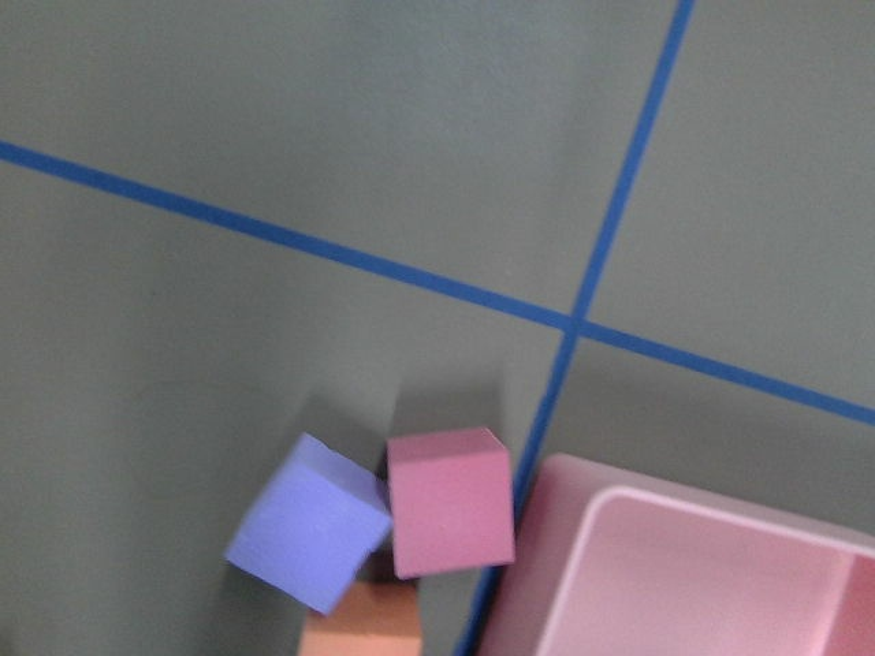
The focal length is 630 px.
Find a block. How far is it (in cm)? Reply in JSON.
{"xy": [317, 520], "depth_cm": 30.9}
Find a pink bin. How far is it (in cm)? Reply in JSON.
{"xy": [636, 566], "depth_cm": 39.0}
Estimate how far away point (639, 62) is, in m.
0.38
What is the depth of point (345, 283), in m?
0.36
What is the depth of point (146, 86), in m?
0.34
